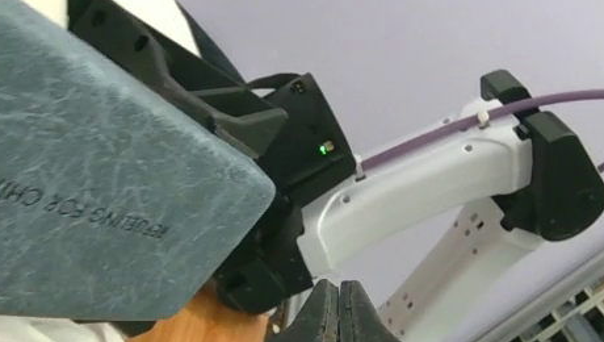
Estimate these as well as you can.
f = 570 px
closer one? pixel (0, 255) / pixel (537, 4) Pixel (0, 255) is closer to the camera.
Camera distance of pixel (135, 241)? It's roughly 0.161 m from the lens.
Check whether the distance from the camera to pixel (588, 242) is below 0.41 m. no
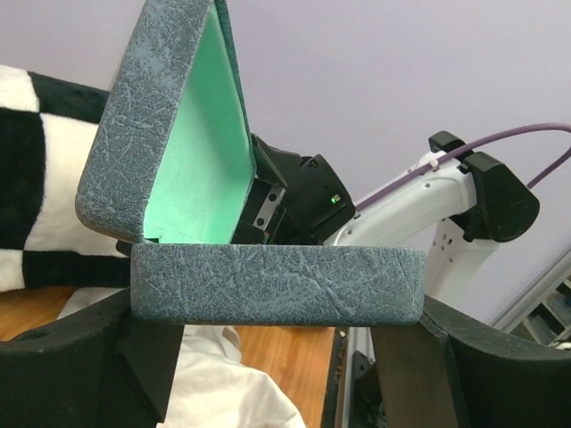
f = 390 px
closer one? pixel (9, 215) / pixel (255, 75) Pixel (9, 215) is closer to the camera.
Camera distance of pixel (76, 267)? It's roughly 0.406 m from the lens.
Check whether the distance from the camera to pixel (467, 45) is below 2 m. yes
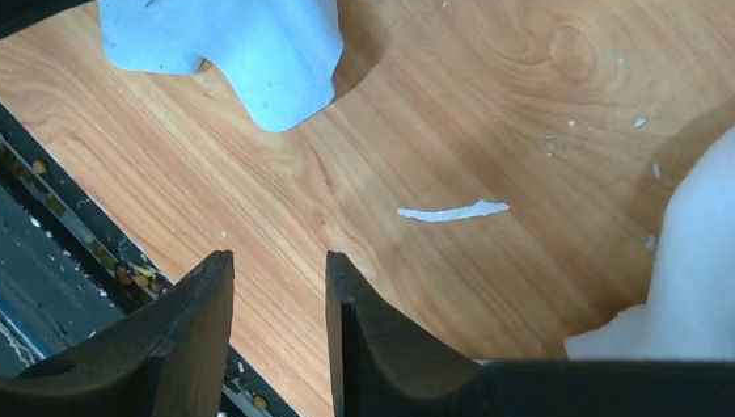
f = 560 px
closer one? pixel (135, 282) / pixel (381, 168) Pixel (381, 168) is closer to the camera.
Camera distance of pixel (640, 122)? It's roughly 0.156 m from the lens.
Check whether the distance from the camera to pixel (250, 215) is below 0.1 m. no
